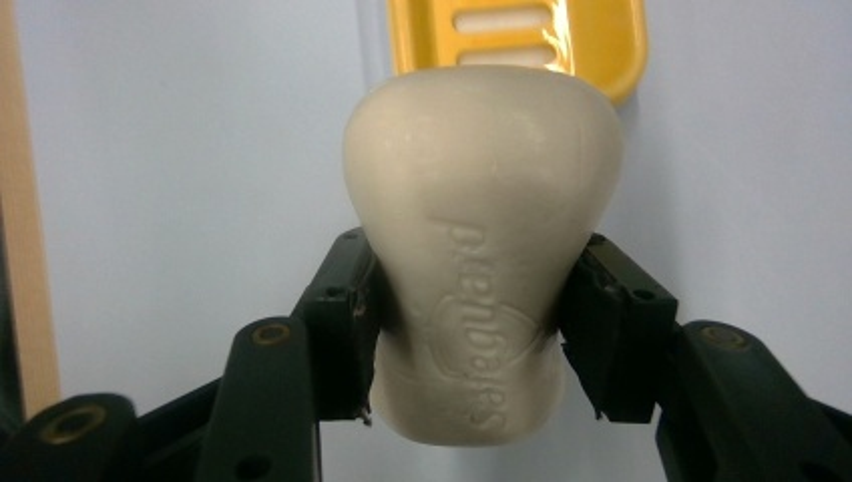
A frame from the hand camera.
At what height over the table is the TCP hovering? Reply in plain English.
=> I'd estimate 8.1 cm.
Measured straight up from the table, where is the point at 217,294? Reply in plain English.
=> Its height is 0.0 cm.
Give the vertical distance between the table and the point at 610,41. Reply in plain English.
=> It's 2.9 cm up.
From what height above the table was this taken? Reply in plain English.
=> The camera is at 19.3 cm.
